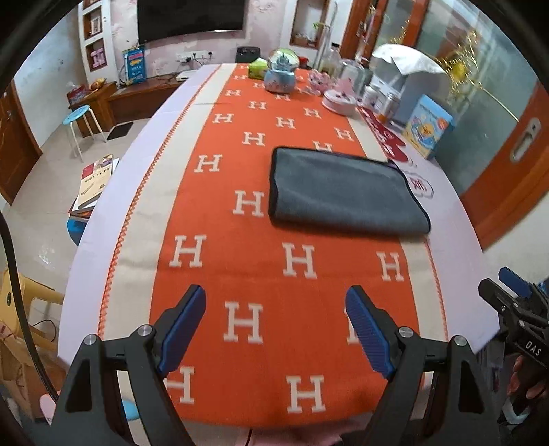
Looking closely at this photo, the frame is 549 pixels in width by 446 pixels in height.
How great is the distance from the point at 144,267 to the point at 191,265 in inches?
2.76

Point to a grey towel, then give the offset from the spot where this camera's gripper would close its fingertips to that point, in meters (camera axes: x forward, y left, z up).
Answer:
(343, 192), offset (0.213, -0.121, 0.102)

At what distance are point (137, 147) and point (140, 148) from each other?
0.047 ft

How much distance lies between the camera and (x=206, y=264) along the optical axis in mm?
261

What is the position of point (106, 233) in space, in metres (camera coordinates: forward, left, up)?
(0.259, 0.265, -0.003)

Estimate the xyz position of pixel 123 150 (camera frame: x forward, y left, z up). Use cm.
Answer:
(144.3, 135.0, 73.3)

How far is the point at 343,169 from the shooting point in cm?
37.8

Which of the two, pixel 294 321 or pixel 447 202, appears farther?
pixel 447 202

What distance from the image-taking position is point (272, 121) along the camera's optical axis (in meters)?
0.46

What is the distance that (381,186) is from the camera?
0.37 meters

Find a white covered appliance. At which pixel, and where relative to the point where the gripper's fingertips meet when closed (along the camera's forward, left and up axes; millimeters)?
(408, 82), offset (320, -444, 524)

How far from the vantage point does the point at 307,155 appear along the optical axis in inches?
14.93

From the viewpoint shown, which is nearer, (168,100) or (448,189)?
(448,189)

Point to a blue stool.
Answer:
(77, 114)

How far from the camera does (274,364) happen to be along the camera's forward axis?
0.21 metres

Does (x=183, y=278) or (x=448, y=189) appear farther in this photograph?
(x=448, y=189)

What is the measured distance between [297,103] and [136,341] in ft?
2.13

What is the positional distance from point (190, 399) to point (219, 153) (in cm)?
39.9

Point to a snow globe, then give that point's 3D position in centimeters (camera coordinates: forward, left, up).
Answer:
[281,74], at (51.1, -2.6, 48.1)

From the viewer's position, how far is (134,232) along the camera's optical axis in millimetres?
269

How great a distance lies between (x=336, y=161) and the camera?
1.268 ft
